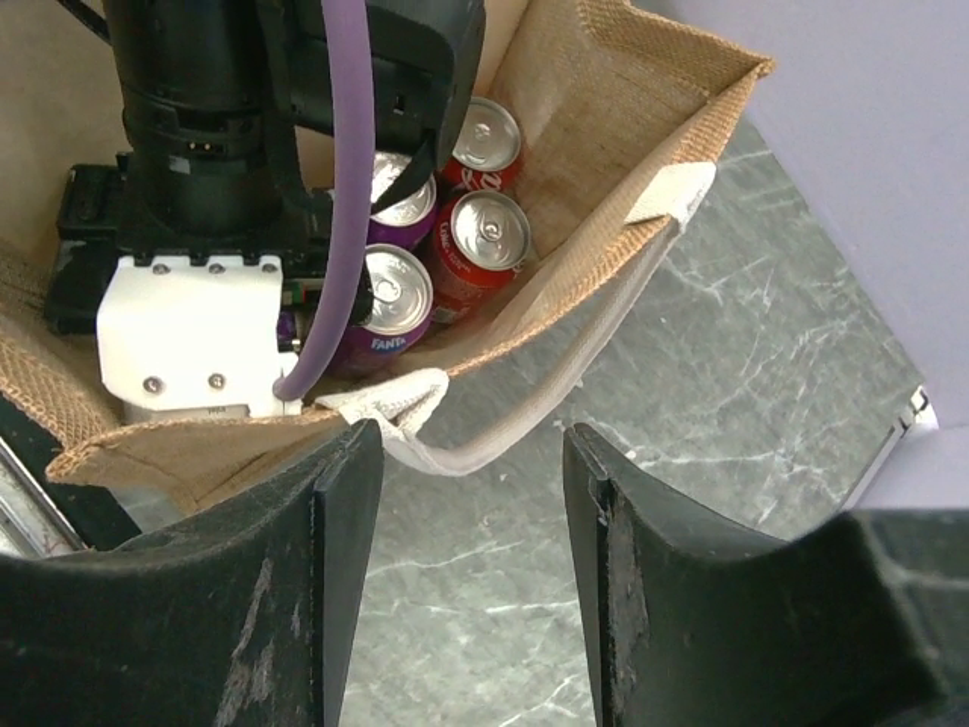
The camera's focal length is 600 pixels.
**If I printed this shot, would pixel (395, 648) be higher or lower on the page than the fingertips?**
Lower

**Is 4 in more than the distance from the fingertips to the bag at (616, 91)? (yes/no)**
No

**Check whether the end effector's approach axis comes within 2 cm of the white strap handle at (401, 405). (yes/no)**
No

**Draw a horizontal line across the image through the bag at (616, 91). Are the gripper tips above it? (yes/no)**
No

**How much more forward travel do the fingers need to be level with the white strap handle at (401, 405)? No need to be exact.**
~3 cm

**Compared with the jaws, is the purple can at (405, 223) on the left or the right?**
Left

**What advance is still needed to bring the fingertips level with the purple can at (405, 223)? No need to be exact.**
~21 cm

